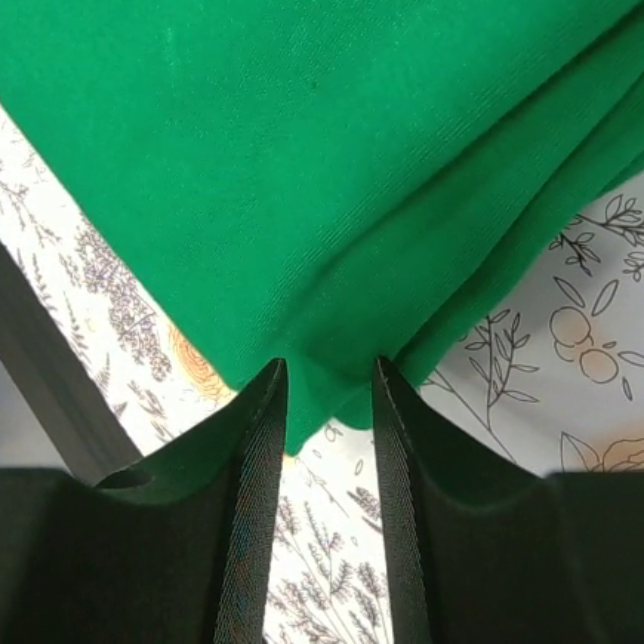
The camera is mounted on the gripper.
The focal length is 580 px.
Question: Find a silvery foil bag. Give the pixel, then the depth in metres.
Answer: Not in the image.

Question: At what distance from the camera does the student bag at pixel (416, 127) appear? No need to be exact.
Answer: No student bag in view.

